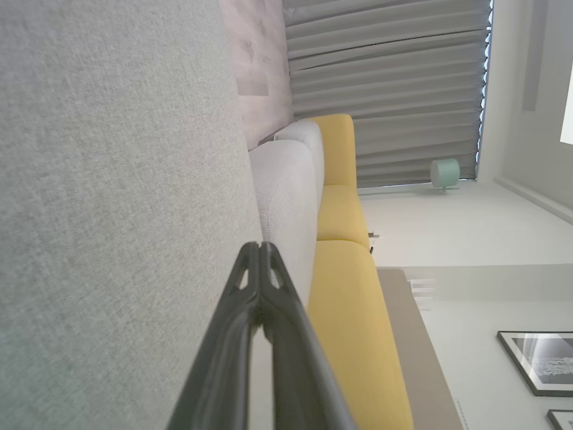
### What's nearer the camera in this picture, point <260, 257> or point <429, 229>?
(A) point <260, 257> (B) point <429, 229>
A

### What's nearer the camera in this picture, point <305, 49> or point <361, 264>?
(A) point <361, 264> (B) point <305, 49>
A

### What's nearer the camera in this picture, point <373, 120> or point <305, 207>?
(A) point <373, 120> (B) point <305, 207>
B

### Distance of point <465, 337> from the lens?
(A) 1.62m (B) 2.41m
A

